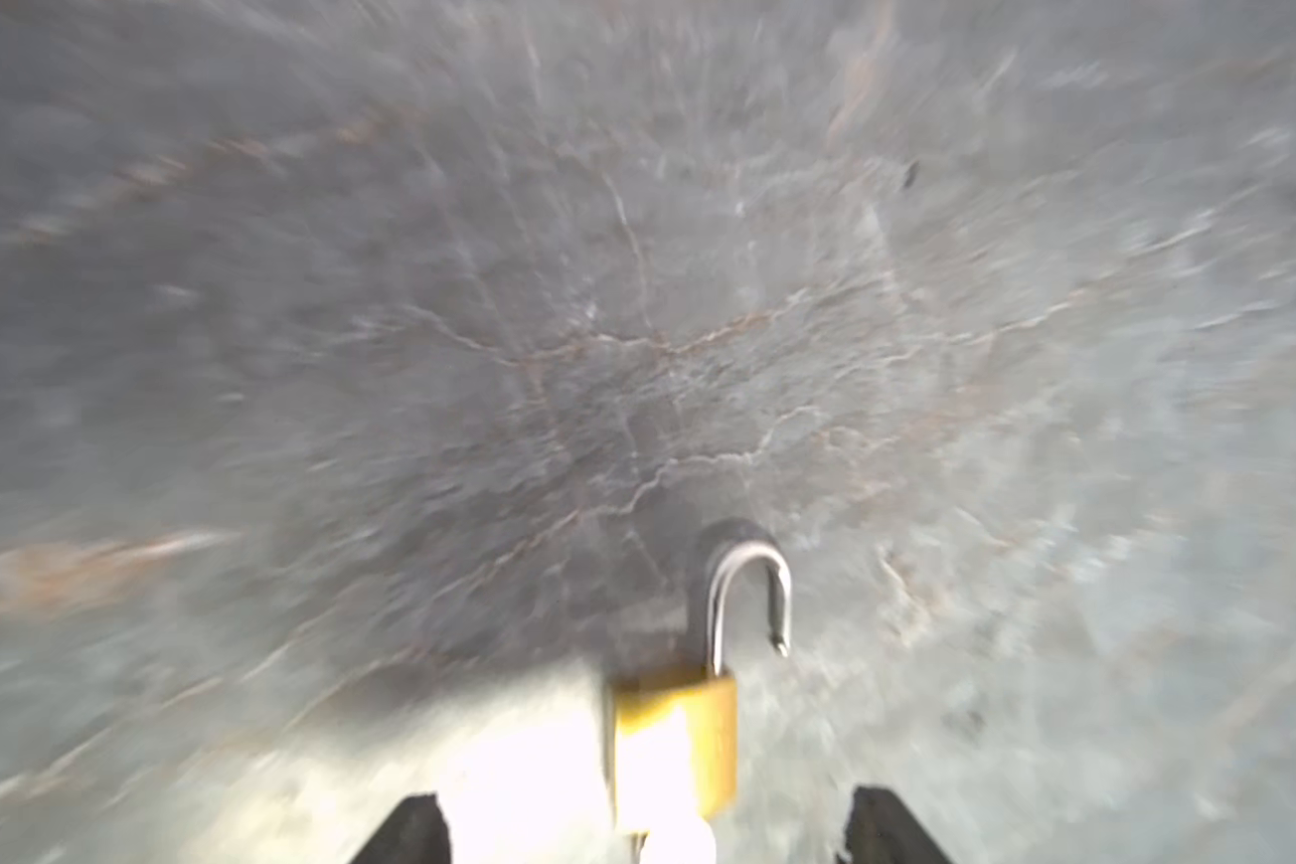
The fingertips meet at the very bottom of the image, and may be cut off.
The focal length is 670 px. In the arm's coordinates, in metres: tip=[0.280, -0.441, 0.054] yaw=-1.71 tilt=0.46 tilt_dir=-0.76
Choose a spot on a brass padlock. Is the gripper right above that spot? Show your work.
Brass padlock: at (671, 744)
Where the gripper would land: (573, 715)
Error right in the picture ≈ 0.016 m
Error up in the picture ≈ -0.002 m
Picture right, in the arm's axes = (cos(yaw), sin(yaw)) = (cos(-1.71), sin(-1.71)) = (-0.139, -0.990)
Picture up, in the arm's axes = (-sin(yaw), cos(yaw)) = (0.990, -0.139)
Move = error right × picture right + error up × picture up = 0.016 × (-0.139, -0.990) + (-0.002) × (0.990, -0.139) = (-0.004, -0.016) m
New position = tip + move = (0.280, -0.441) + (-0.004, -0.016) = (0.276, -0.457) m
Distance to move = √((-0.004)² + (-0.016)²) = 0.016 m
Lined up (within 0.02 m)? 0.016 < 0.02, so yes
